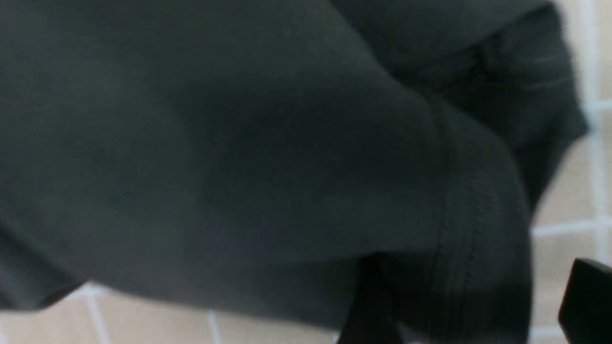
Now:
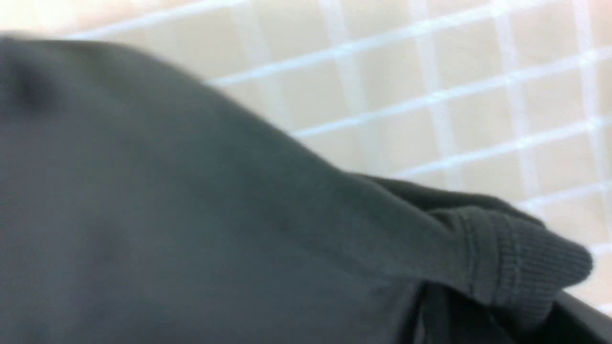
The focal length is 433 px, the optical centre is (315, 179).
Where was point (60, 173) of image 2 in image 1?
out of view
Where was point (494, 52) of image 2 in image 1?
out of view
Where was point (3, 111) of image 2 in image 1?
out of view
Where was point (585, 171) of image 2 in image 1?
out of view
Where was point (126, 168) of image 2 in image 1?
out of view
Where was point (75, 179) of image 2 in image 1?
out of view
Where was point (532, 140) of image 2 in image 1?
out of view
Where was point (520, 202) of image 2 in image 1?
out of view
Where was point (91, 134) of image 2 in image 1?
out of view
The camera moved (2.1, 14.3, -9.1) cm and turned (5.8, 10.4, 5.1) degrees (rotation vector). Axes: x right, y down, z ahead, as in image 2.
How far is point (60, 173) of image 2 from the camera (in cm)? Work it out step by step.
Same point in image 1: out of view, so can't triangulate
Depth by eye ≈ 20.1 cm
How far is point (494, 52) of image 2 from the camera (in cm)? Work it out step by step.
Same point in image 1: out of view, so can't triangulate
Depth by eye ≈ 24.9 cm
